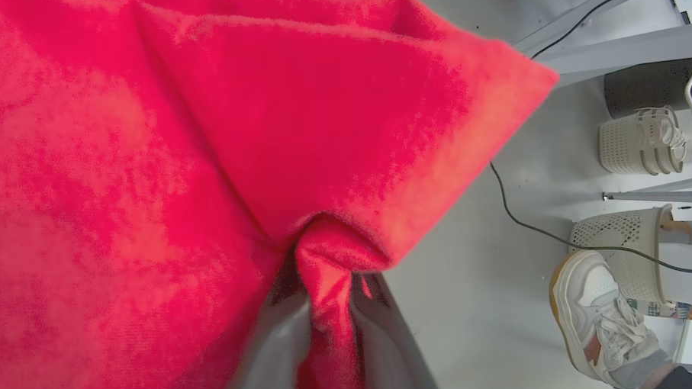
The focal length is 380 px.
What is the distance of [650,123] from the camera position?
1461 millimetres

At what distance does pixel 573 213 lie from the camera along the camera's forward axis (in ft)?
4.687

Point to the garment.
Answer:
(57, 193)

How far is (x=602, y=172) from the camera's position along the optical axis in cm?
168.4

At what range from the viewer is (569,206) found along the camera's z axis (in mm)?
1405

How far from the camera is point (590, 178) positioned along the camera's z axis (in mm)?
1587

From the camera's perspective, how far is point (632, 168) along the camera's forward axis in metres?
1.603

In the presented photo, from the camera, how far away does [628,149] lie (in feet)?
5.117
